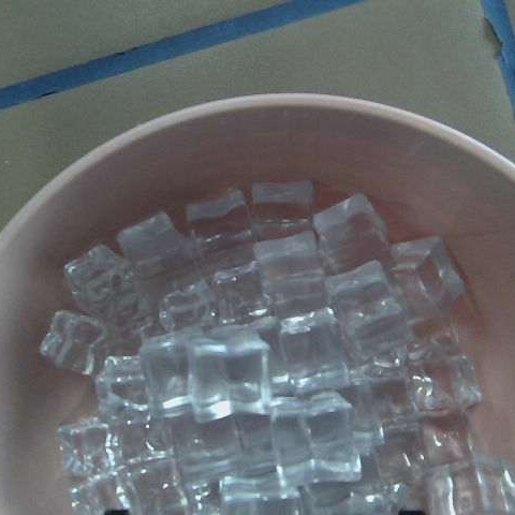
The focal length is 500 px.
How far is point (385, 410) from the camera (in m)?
0.180
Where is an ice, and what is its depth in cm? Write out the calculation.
Location: (280, 204)
Edges: (251, 212), (311, 208)
Span in the image = √((311 − 251)² + (212 − 208)²) = 60 px
Real span ≈ 2.3 cm
Distance from the camera = focal length × real span ÷ span in the image = 500 × 2.3 ÷ 60 = 19.2 cm
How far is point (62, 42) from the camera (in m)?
0.240
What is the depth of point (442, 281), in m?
0.179
